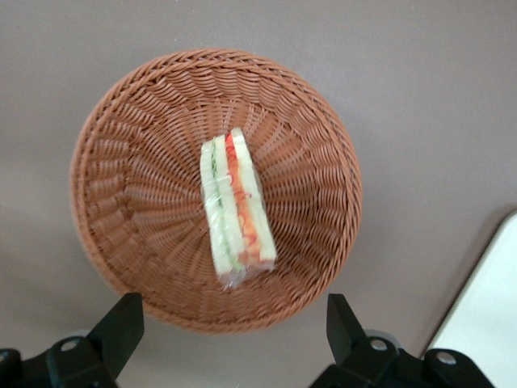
Should a centred tool travel towards or away from the left side of the frame to grab the basket seen at (106, 162)? -> towards
If a hand at the photo's centre reaches for the basket seen at (106, 162), does it go right or left? -> left
